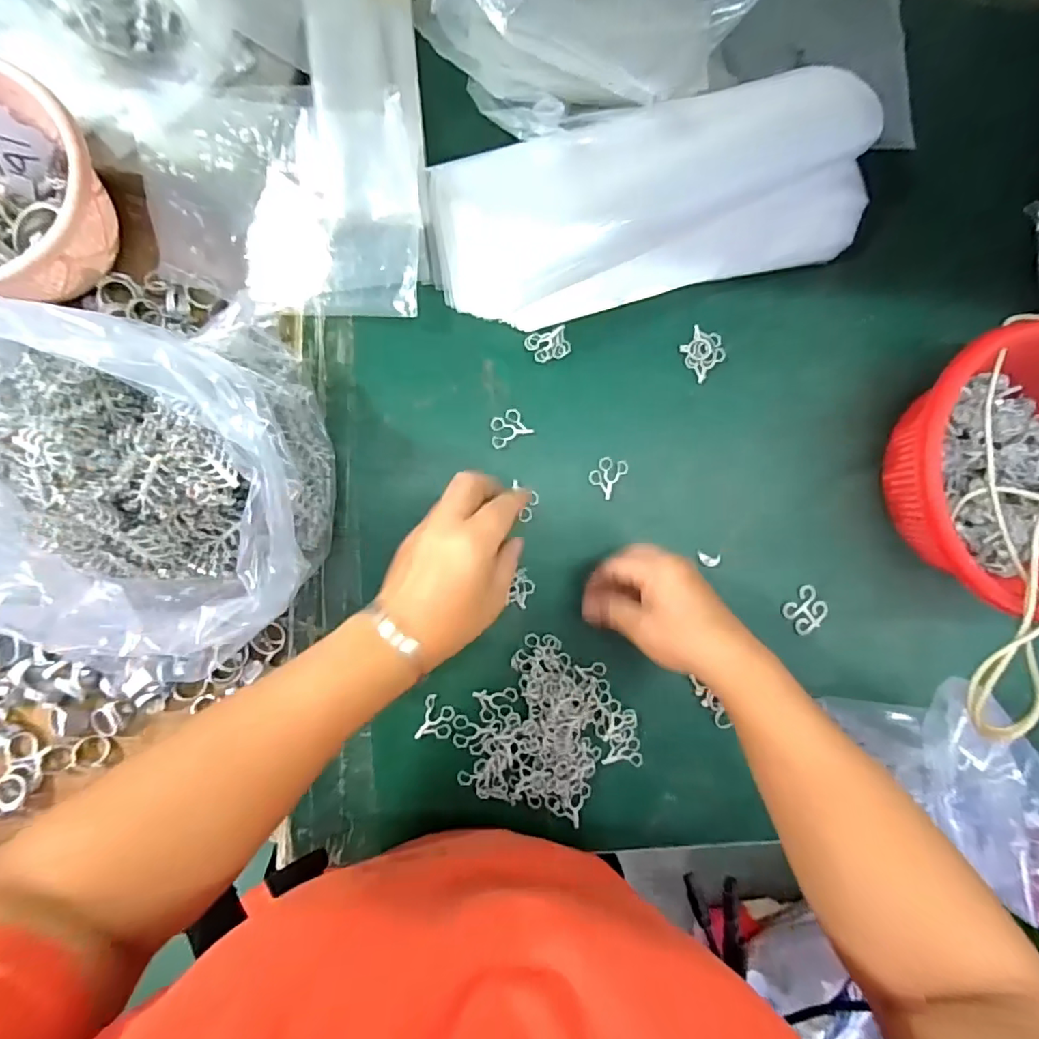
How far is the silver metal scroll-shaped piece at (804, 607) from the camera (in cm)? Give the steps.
Endpoints: (794, 595), (821, 627)
True size ≈ 3.6 cm
Size in pixels = √((821 − 794)² + (627 − 595)²) = 42 px
Focal length ≈ 530 px
Depth = focal length × true size ÷ size in pixels = 530 × 3.6 ÷ 42 = 45.4 cm
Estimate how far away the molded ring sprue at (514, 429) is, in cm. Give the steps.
Endpoints: (493, 448), (532, 428)
True size ≈ 3.6 cm
Size in pixels = √((532 − 493)² + (448 − 428)²) = 44 px
Depth = focal length × true size ÷ size in pixels = 530 × 3.6 ÷ 44 = 43.4 cm
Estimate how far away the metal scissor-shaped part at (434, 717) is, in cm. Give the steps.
Endpoints: (435, 694), (436, 738)
True size ≈ 3.5 cm
Size in pixels = √((436 − 435)² + (738 − 694)²) = 44 px
Depth = focal length × true size ÷ size in pixels = 530 × 3.5 ÷ 44 = 42.2 cm
